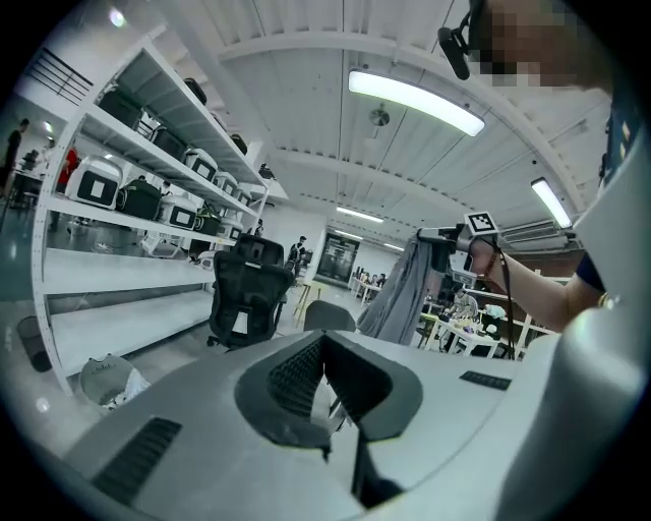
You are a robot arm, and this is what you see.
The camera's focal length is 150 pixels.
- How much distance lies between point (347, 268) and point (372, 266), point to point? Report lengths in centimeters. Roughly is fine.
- 82 cm
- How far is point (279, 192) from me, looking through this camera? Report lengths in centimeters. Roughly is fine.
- 441 cm
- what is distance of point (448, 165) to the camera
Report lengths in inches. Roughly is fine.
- 67 in
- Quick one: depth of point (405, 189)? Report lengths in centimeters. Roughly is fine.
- 248 cm
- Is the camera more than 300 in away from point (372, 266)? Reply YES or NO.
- NO
